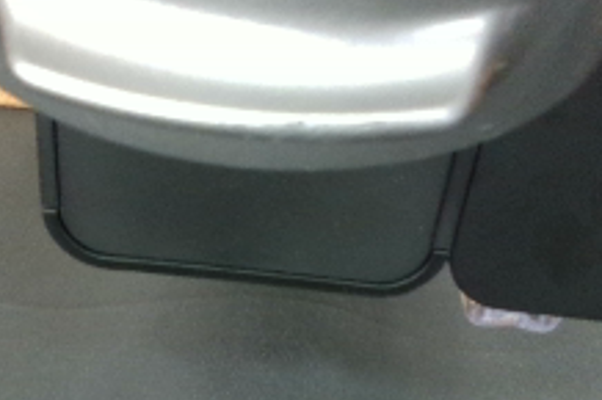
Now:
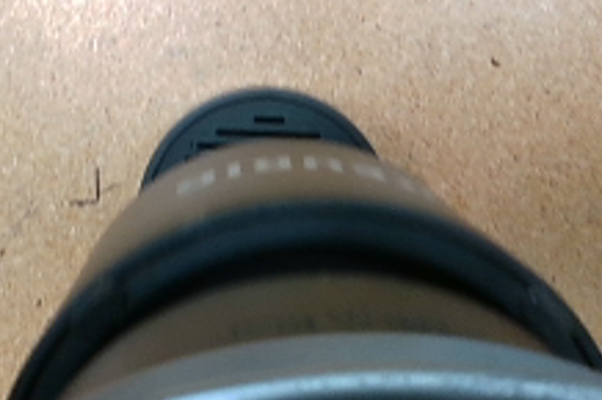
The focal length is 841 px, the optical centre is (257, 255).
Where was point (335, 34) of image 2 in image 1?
out of view
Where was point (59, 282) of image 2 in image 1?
out of view
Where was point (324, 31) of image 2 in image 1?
out of view
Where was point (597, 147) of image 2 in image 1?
out of view
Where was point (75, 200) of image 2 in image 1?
out of view
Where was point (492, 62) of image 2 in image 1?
out of view
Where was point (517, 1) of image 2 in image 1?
out of view
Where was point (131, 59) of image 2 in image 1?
out of view
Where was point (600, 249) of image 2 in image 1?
out of view
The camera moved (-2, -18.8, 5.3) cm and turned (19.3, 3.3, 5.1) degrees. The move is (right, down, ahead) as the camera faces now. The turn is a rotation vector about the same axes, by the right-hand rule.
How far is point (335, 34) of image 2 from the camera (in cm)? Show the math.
In image 1: out of view, so can't triangulate
Depth by eye ≈ 40.3 cm
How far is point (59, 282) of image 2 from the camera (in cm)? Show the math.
In image 1: out of view, so can't triangulate
Depth by eye ≈ 42.9 cm
